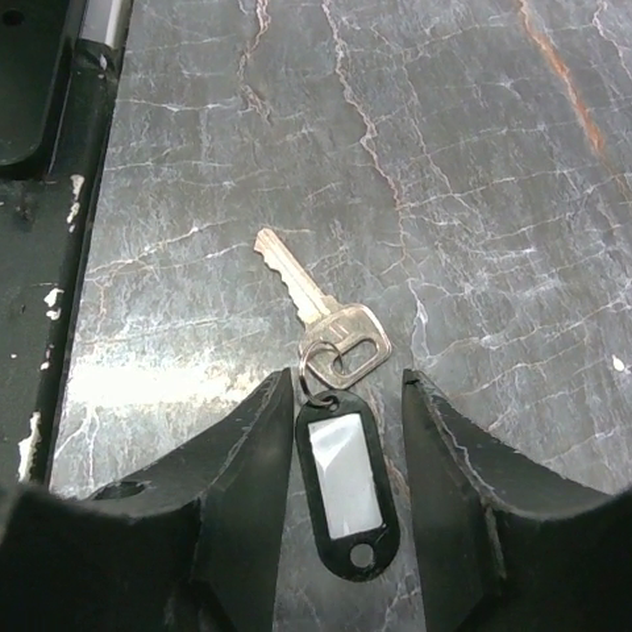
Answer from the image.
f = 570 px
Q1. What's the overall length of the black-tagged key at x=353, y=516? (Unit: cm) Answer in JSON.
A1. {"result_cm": 4.9}

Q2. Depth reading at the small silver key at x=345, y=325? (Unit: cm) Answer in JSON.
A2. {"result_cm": 16.4}

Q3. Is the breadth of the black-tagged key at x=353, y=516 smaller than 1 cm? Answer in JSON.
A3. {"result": false}

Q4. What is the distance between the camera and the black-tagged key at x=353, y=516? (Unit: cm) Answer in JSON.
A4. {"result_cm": 14.7}

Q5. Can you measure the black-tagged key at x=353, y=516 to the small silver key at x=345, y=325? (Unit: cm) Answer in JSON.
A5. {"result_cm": 5.2}

